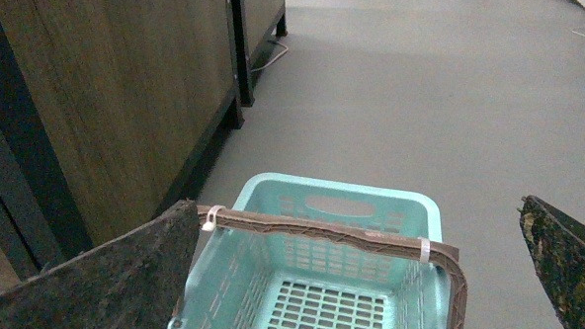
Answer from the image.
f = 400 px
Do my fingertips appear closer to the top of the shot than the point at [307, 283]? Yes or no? yes
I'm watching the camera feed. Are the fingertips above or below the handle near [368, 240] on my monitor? above
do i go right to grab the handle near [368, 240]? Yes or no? yes
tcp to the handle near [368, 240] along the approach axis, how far 18.2 centimetres
